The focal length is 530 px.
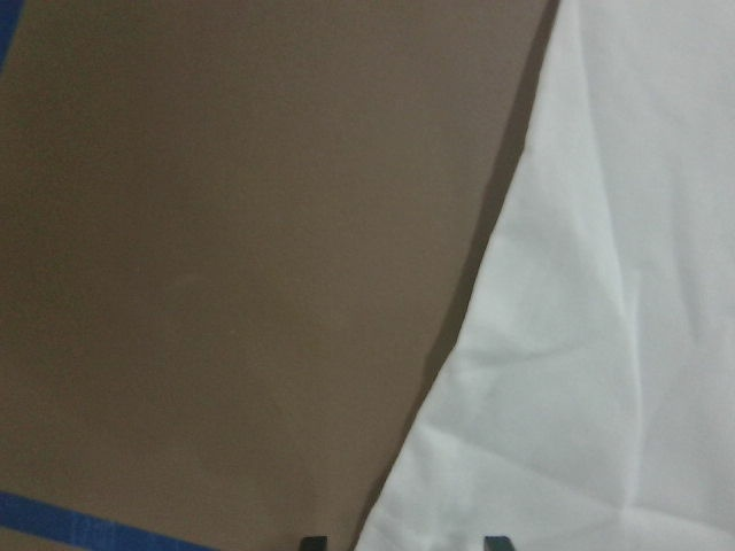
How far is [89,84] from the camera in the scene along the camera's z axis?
0.141 m

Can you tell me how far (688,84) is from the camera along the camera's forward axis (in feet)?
0.522

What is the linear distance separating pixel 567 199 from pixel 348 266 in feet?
0.221

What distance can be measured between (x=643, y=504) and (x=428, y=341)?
0.088 metres

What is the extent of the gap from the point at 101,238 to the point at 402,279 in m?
0.083

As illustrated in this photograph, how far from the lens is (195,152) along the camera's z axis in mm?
145

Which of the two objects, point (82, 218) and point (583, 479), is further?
point (583, 479)

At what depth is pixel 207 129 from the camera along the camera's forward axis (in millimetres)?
145

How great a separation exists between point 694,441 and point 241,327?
14.5 cm

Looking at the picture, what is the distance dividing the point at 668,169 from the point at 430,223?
7.5cm

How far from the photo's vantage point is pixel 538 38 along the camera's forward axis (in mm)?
153

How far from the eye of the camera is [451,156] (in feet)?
0.502

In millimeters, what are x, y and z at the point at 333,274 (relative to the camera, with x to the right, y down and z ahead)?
(-10, -1, 152)

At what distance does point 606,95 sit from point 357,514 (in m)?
0.144

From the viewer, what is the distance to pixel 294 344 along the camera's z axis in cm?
15.2

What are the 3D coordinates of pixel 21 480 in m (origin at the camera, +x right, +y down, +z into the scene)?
(-0.096, 0.056, 0.146)

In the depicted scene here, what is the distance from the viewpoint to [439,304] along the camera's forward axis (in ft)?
0.512

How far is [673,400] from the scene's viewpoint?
6.56 inches

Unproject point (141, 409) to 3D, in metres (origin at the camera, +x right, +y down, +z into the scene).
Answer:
(-0.063, 0.036, 0.149)
